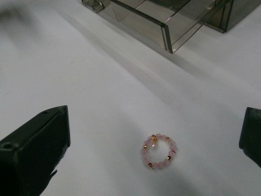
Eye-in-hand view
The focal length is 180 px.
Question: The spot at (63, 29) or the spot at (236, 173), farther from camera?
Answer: spot at (63, 29)

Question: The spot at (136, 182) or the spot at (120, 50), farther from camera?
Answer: spot at (120, 50)

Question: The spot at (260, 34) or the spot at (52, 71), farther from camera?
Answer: spot at (52, 71)

